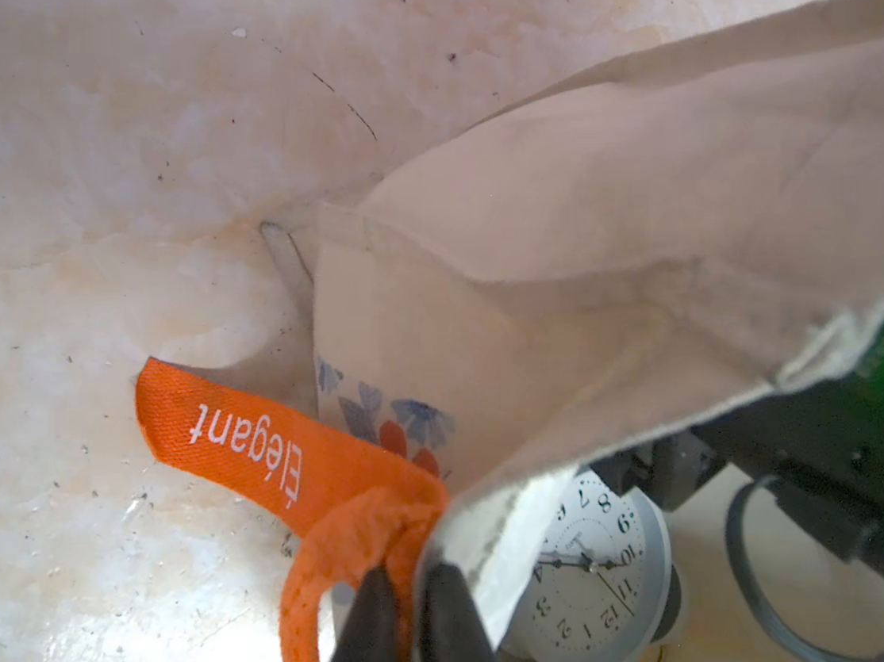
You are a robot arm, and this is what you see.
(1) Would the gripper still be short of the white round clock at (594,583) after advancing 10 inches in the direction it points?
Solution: No
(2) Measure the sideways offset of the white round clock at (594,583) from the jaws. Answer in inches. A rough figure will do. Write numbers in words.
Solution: Four inches right
